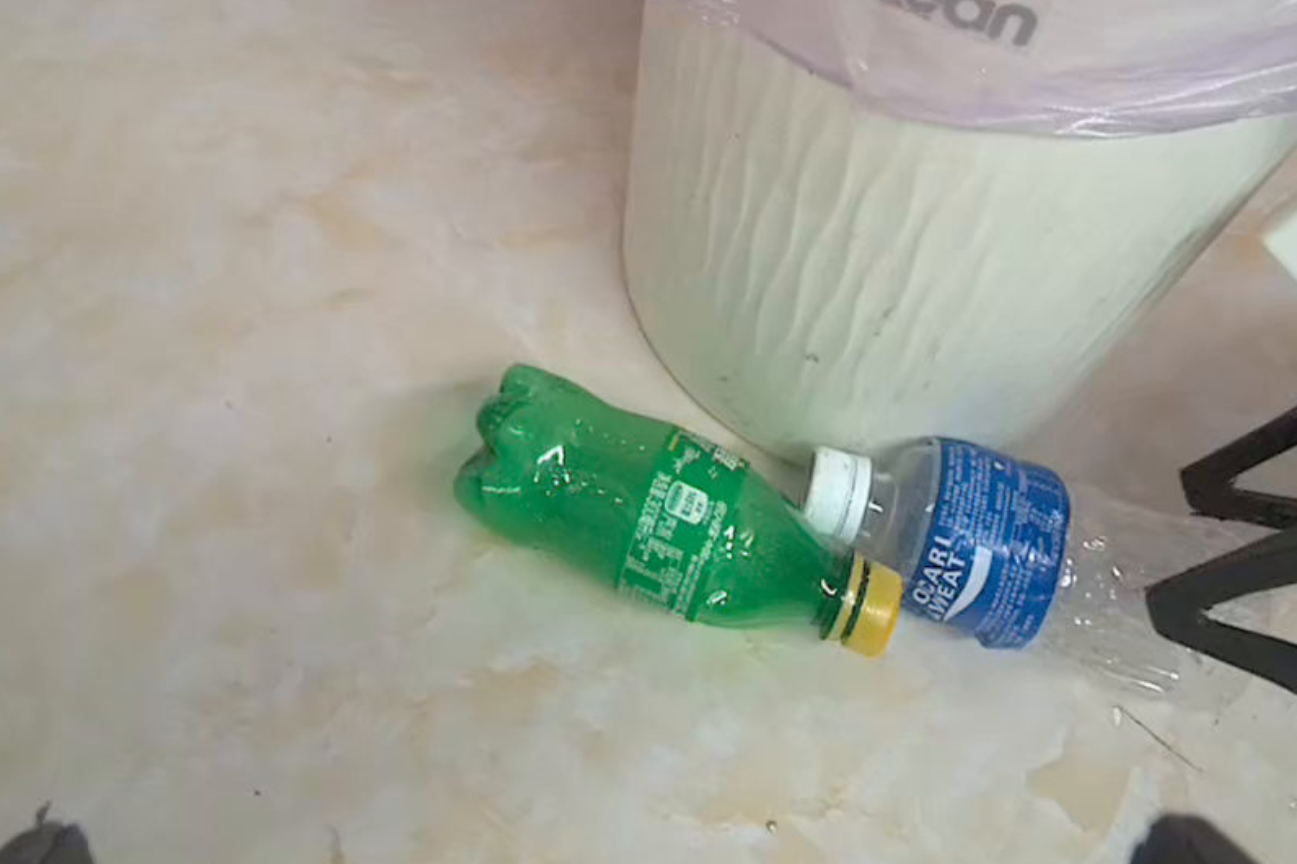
Question: If a sheet were pulled sideways across the picture so it covered the yellow cap @ 870,589 before the green bottle @ 589,481, which side would it come from, left or right?
Answer: right

Question: If someone named the wrong side of the green bottle @ 589,481 for the yellow cap @ 870,589 from the camera's view, which side would a correction say: right or left?
Answer: right

Question: Is the part of the round cream-white ribbed plastic bin @ 882,277 lost if only the left half of the frame is kept?
Answer: yes

